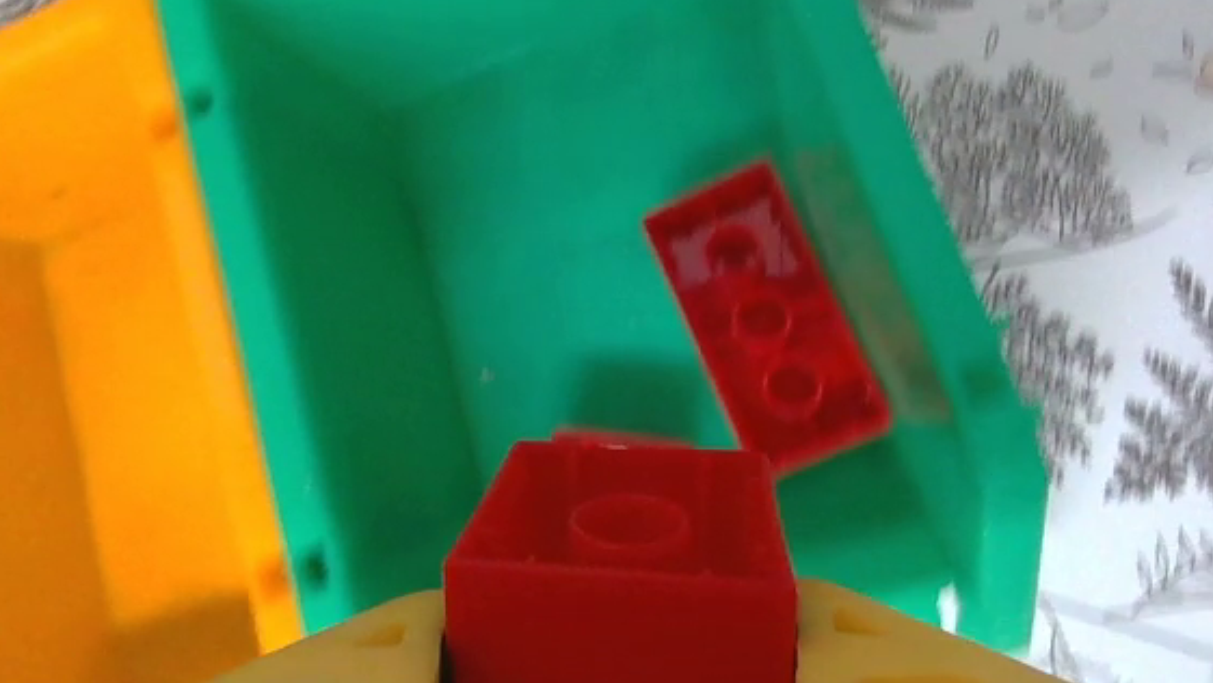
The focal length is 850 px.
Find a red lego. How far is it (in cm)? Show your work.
Location: (621, 586)
Endpoints: (446, 635), (794, 635)
Span in the image = 794 - 446 = 348 px
True span ≈ 2.8 cm
Distance = focal length * true span / span in the image = 850 * 2.8 / 348 = 6.8 cm
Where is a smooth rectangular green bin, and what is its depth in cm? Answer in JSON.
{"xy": [504, 31], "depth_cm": 21.4}
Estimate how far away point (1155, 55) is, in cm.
19.5
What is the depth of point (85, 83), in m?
0.181
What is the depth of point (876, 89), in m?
0.131
